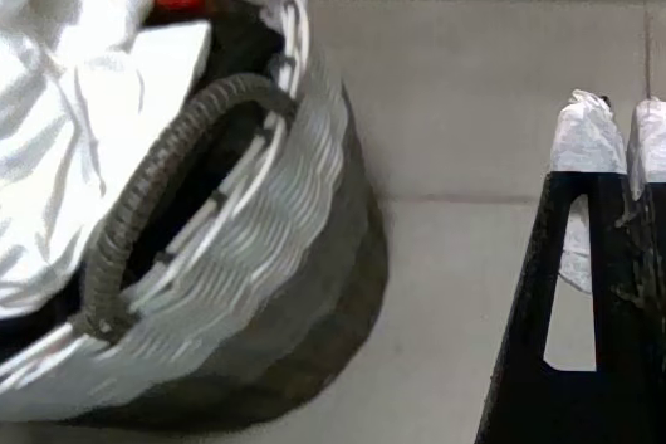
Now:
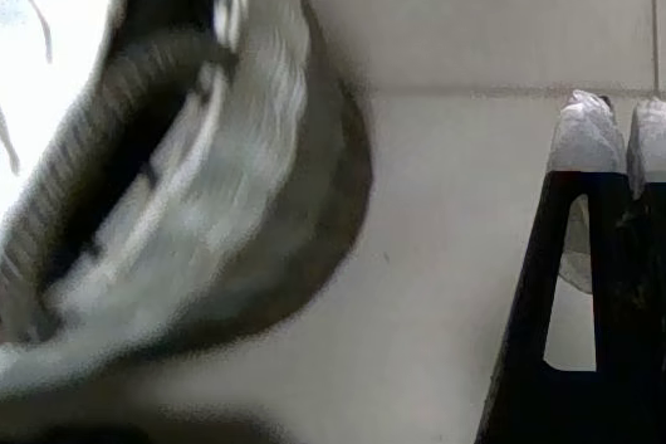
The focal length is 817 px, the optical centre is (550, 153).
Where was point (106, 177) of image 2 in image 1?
[178, 204]
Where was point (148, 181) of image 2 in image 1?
[216, 203]
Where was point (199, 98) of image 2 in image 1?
[263, 139]
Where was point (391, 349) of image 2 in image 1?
[398, 437]
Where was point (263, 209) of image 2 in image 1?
[299, 262]
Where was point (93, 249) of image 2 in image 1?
[166, 258]
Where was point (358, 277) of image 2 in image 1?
[370, 367]
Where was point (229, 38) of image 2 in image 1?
[290, 90]
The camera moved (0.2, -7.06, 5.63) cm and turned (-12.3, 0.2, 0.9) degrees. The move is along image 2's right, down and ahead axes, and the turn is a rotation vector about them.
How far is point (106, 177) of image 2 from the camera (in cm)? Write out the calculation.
In image 1: (178, 204)
Lens distortion: small
Without the rotation = (178, 204) rotated by (12.3, -0.2, -0.9) degrees = (171, 33)
Parallax in y = 33 - 177 = -144 px
Pixels from centre = 33 - 153 = -120 px
Depth = (focal length * move down - pixels from centre * move ahead) / parallax = (817 * (-7.06) - (-120) * 5.63) / (-144) = (-5768.02 - (-675.6)) / (-144) = -5092.42 / (-144) = 35.4 cm
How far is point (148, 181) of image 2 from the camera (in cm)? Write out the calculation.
In image 1: (216, 203)
Lens distortion: small
Without the rotation = (216, 203) rotated by (12.3, -0.2, -0.9) degrees = (209, 32)
Parallax in y = 32 - 181 = -149 px
Pixels from centre = 32 - 153 = -121 px
Depth = (focal length * move down - pixels from centre * move ahead) / parallax = (817 * (-7.06) - (-121) * 5.63) / (-149) = (-5768.02 - (-681.23)) / (-149) = -5086.79 / (-149) = 34.1 cm
